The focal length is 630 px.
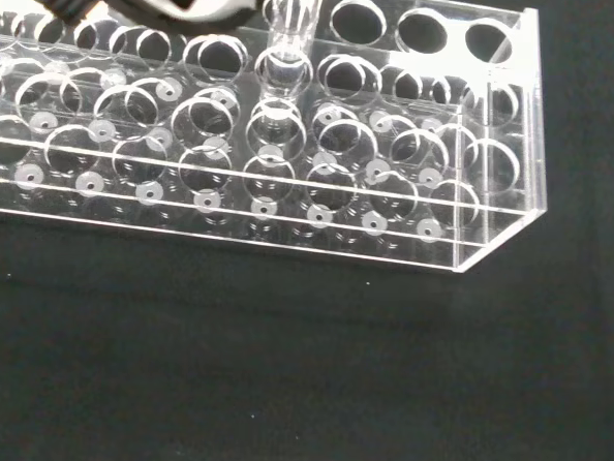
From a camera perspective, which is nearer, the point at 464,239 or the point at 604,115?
the point at 464,239

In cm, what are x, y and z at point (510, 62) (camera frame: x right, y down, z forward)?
(7.5, -6.3, 23.6)

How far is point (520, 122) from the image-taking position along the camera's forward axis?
0.225 m

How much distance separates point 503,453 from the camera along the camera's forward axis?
25.3 centimetres

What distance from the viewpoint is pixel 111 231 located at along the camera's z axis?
0.855 feet

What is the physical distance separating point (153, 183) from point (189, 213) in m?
0.019

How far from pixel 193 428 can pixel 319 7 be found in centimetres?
16.3

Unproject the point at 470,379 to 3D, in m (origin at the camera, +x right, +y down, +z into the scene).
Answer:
(0.067, 0.061, 0.261)

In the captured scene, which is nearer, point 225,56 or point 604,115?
point 225,56

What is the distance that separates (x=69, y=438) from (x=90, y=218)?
85 mm

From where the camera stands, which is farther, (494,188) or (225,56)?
(225,56)

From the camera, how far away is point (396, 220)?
0.271 m

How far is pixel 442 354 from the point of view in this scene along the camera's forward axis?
0.864ft

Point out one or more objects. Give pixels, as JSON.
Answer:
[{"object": "clear test tube", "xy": [287, 38]}]

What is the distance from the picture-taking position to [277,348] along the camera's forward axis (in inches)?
10.01

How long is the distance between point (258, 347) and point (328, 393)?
33 mm

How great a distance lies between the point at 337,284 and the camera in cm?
26.7

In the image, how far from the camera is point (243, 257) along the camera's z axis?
0.868ft
